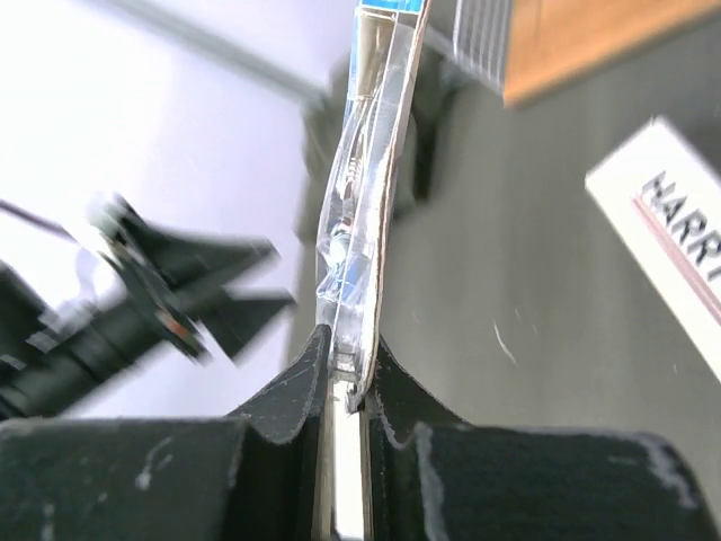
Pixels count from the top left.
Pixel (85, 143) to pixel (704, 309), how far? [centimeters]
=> 77.5 cm.
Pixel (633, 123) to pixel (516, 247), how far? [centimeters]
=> 12.6 cm.
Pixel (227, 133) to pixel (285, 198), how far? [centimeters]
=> 15.5 cm.
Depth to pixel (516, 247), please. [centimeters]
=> 38.5 cm.
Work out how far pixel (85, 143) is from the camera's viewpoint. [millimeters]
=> 667 mm.
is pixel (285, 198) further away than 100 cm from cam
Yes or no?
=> No.
